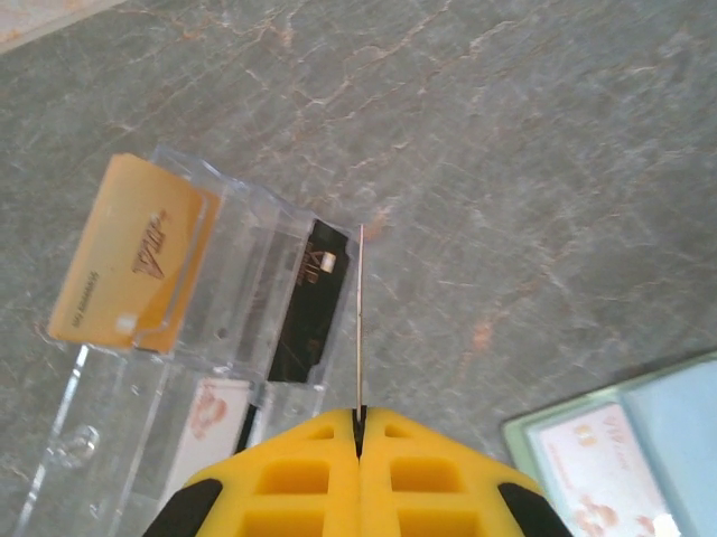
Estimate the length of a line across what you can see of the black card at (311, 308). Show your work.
Physical size ~ 9.6 cm
Endpoints: (291, 382), (334, 229)
Size in pixels = sqrt((334 - 291)**2 + (382 - 229)**2) = 159 px
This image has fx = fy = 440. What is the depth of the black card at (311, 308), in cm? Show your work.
Depth = focal length * physical size / size in pixels = 440 * 9.6 / 159 = 26.6 cm
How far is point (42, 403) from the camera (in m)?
0.295
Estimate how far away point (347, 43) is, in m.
0.324
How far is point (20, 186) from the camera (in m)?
0.322
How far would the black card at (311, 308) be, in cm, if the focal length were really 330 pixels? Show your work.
Depth = focal length * physical size / size in pixels = 330 * 9.6 / 159 = 19.9 cm
